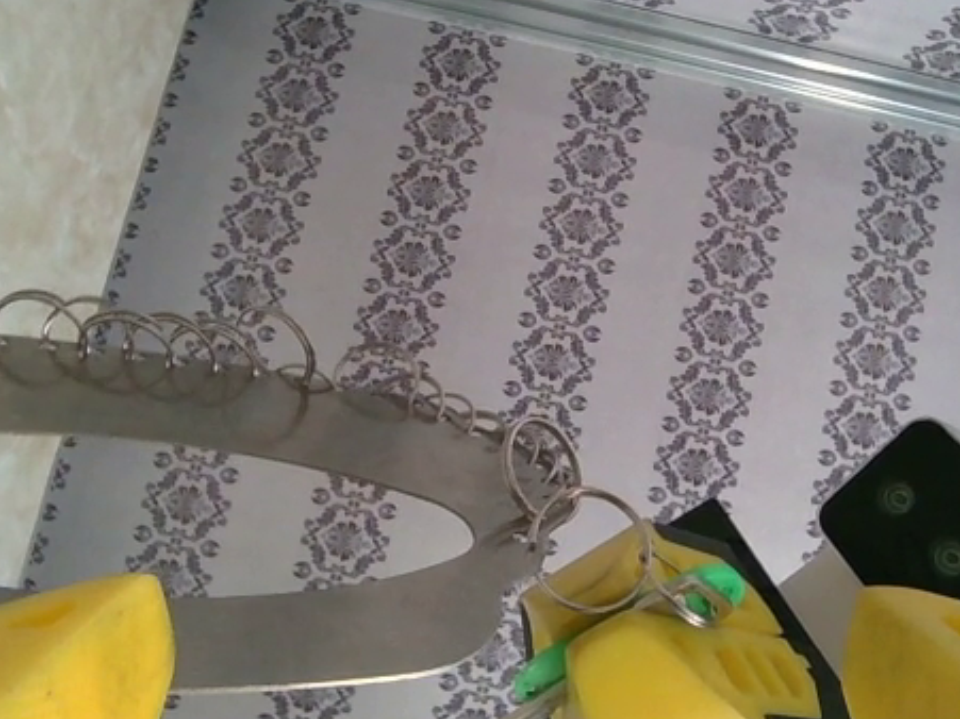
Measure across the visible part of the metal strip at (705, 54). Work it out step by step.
True span ≈ 4.4 cm
Opposite edges: (701, 77), (712, 25)
Span in pixels = √((712 - 701)² + (77 - 25)²) = 53 px
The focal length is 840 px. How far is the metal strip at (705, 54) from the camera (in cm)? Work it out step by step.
Depth = focal length × true span / span in pixels = 840 × 4.4 / 53 = 69.7 cm
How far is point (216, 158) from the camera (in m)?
0.724
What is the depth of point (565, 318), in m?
0.712
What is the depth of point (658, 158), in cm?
73.4
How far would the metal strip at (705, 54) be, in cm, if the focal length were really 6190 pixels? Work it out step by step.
Depth = focal length × true span / span in pixels = 6190 × 4.4 / 53 = 513.9 cm
